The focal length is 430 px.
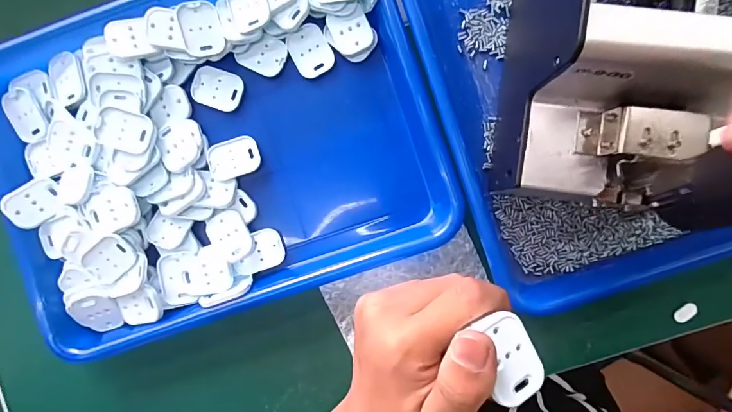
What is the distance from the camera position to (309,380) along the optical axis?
1.150 feet

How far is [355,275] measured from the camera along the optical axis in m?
0.338

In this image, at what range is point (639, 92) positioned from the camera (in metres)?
0.238

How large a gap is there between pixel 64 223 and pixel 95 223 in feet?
0.099

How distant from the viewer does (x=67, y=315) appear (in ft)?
1.114

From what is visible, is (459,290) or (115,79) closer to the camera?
(459,290)

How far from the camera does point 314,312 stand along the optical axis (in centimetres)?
34.6

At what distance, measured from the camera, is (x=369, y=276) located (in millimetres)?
337

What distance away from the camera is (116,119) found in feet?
1.049

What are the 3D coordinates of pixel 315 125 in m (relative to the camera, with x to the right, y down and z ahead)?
(-0.040, -0.064, 0.343)

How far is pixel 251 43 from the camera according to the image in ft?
1.097

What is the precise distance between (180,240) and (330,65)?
0.590ft

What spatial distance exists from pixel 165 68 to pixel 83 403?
0.317 m

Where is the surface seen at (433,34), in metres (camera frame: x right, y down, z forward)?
(0.052, -0.132, 0.334)

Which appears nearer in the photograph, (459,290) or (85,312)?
(459,290)

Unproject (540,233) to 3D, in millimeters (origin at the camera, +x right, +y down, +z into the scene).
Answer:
(135, 21, 334)

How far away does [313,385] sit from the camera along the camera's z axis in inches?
13.84

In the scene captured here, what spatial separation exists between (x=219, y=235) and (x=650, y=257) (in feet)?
1.061

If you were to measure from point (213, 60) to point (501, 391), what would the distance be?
303 millimetres

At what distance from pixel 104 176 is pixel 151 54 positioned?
0.100m
